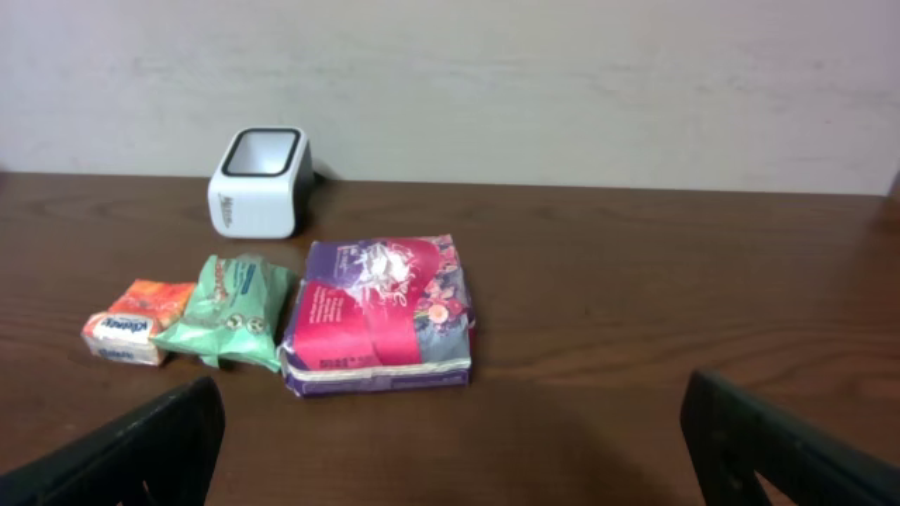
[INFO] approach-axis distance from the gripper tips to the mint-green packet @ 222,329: 18.9 cm.
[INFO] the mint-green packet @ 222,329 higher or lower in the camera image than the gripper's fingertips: Higher.
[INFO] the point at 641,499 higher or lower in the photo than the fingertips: Lower.
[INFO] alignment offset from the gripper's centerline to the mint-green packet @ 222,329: 15.5 cm to the left / 10.8 cm down.
